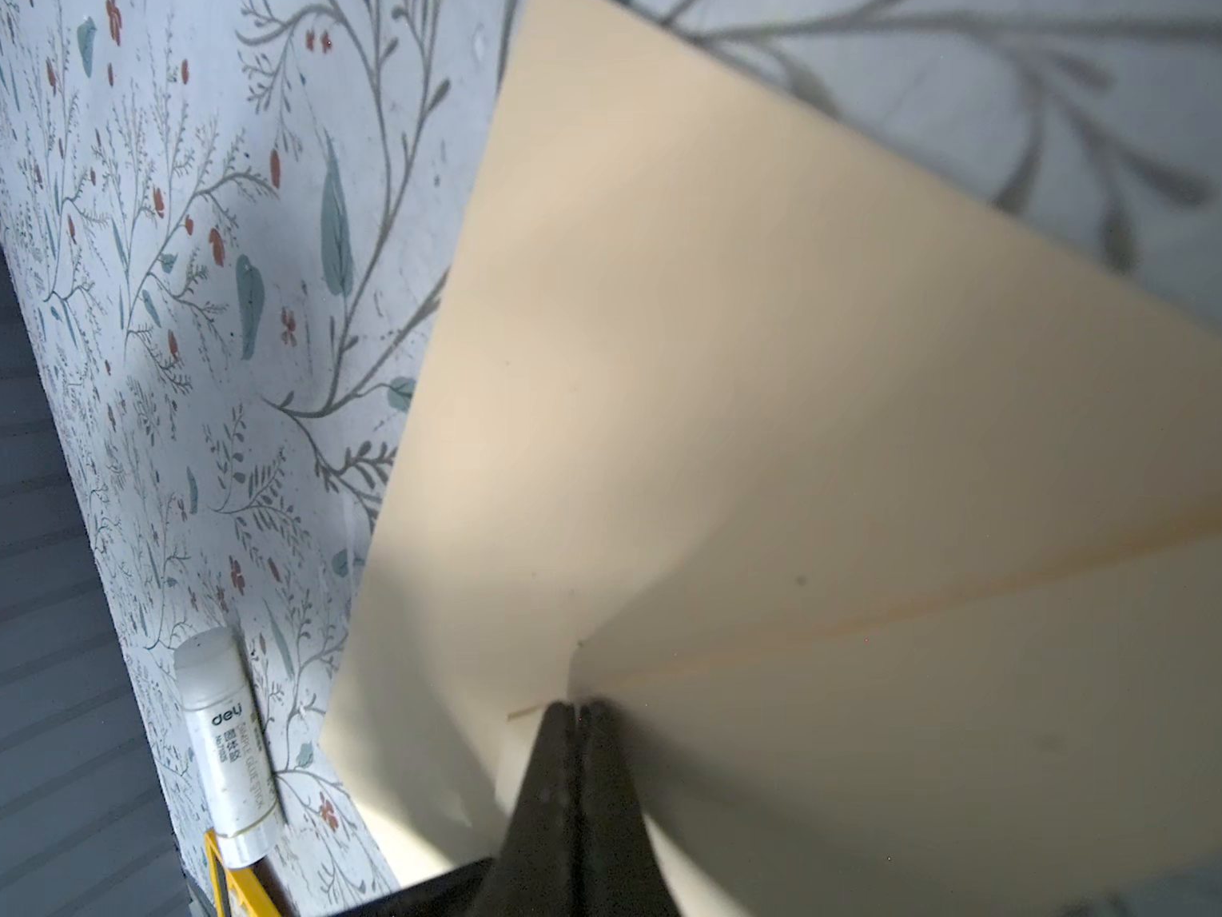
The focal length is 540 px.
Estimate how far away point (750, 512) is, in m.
0.068
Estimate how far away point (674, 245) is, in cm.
6.8
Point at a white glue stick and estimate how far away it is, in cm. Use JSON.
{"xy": [220, 719], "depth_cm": 23.4}
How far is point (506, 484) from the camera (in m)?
0.098
